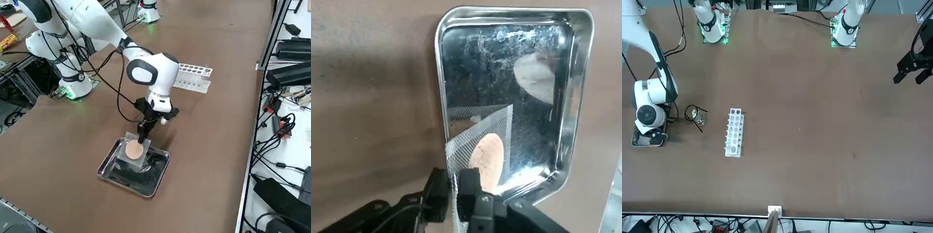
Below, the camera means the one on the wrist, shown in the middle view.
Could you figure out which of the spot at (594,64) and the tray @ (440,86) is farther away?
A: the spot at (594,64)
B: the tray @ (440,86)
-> A: the spot at (594,64)
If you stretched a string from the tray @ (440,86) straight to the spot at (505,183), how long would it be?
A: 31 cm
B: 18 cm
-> B: 18 cm
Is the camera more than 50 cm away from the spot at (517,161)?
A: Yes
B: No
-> B: No
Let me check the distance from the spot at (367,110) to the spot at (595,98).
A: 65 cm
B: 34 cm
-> B: 34 cm
